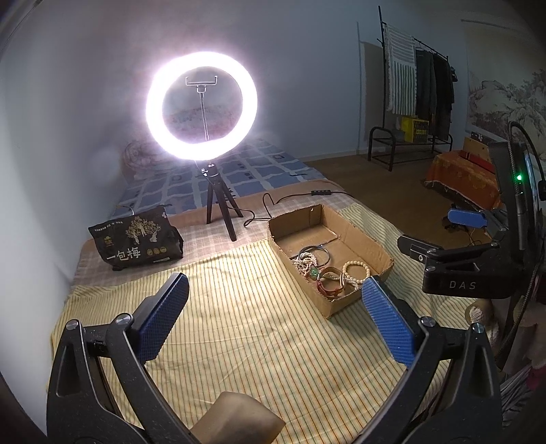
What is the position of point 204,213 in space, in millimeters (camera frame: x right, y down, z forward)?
(-227, -6, 673)

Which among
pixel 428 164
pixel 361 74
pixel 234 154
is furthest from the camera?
pixel 428 164

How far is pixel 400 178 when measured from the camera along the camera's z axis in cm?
162.8

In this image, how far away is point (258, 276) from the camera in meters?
0.437

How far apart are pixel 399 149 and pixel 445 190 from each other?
1.077m

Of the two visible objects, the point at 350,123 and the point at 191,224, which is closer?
the point at 191,224

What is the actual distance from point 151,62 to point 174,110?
4.337 ft

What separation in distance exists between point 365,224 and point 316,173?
0.441 meters

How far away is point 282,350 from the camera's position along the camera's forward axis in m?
0.293

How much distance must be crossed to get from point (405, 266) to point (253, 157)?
40.24 inches

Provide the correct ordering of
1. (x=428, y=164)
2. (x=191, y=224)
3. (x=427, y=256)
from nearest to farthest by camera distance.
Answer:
1. (x=427, y=256)
2. (x=191, y=224)
3. (x=428, y=164)

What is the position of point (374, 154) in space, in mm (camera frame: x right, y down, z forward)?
(1149, -688, 2136)

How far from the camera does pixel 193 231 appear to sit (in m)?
0.596

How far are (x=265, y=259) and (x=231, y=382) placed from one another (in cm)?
28.5

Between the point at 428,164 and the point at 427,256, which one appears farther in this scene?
the point at 428,164

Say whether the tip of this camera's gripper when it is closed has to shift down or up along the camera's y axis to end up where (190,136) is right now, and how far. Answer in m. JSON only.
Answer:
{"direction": "up", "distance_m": 0.218}

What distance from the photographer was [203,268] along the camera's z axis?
18.03 inches

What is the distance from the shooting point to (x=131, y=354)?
46 millimetres

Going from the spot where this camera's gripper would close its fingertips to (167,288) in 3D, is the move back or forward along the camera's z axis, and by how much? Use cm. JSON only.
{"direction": "back", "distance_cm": 3.8}

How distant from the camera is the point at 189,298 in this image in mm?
389

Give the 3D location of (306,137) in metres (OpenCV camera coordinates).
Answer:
(0.321, -0.759, 1.934)

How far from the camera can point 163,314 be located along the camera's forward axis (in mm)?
81

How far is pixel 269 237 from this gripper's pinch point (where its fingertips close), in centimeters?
35.4

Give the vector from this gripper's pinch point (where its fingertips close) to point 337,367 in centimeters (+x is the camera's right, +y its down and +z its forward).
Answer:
(10.1, 20.2, 12.4)

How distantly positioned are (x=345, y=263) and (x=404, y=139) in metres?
2.050

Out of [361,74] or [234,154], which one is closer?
[234,154]

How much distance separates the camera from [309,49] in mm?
1470
